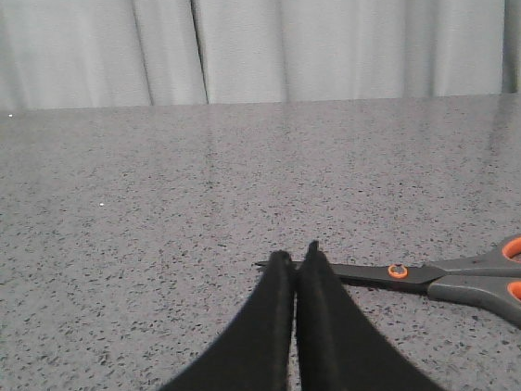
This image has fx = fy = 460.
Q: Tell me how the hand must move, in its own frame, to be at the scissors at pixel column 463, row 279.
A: 89mm to the right; 75mm down; 105mm forward
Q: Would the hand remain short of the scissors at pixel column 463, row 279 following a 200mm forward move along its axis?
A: No
